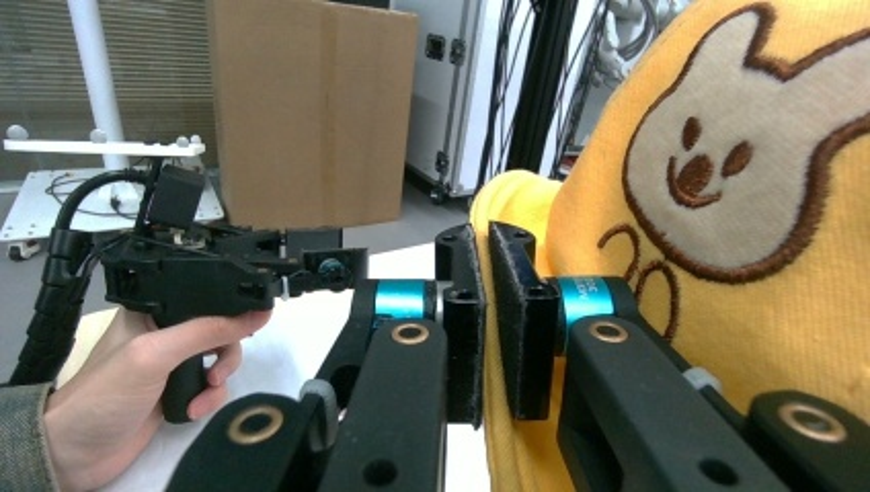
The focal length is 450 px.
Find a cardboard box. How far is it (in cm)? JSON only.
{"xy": [312, 58], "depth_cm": 154.0}
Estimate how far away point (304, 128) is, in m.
1.626
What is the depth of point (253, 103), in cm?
149.2
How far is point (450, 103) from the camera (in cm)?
202.4
